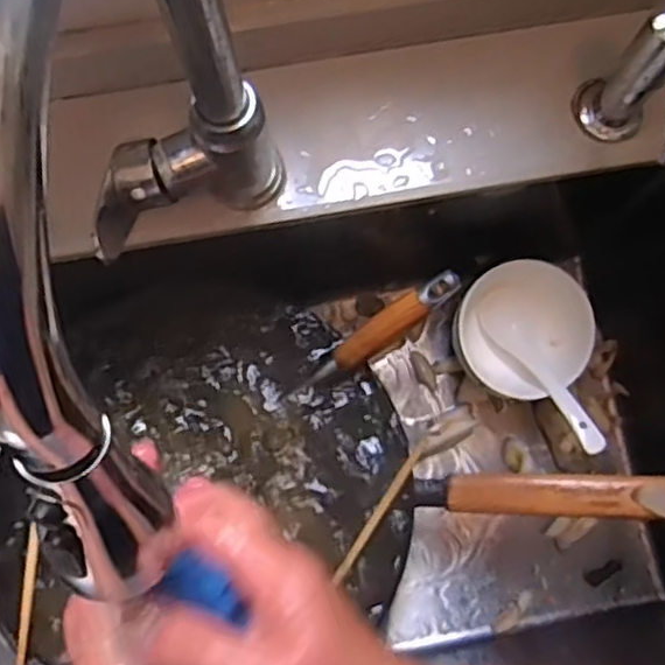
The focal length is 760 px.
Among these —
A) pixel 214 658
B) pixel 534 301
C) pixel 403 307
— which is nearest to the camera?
pixel 214 658

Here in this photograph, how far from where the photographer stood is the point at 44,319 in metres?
0.188

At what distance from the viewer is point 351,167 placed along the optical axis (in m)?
0.539

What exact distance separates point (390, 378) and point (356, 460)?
0.239 m

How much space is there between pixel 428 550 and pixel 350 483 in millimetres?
133

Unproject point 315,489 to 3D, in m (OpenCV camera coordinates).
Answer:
(-0.013, 0.125, 0.618)

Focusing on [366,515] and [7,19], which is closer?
[7,19]

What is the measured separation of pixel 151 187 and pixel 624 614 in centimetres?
55.5

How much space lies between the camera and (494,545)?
0.698 metres

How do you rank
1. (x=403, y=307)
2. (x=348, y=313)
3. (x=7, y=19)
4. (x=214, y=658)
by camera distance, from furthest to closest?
1. (x=348, y=313)
2. (x=403, y=307)
3. (x=214, y=658)
4. (x=7, y=19)

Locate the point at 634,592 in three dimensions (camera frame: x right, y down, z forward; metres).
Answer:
(0.272, 0.233, 0.691)

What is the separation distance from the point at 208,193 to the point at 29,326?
35.0cm

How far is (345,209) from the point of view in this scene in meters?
0.531

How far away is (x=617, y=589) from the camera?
27.30 inches

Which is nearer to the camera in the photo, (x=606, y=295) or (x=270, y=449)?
(x=270, y=449)

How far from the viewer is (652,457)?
0.773 metres

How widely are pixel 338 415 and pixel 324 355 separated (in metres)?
0.052

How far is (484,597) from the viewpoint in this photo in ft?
2.267

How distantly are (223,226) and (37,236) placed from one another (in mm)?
356

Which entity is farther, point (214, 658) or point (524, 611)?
point (524, 611)

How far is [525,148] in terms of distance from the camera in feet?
1.769

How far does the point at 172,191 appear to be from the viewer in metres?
0.469

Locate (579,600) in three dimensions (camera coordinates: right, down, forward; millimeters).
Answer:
(223, 241, 693)
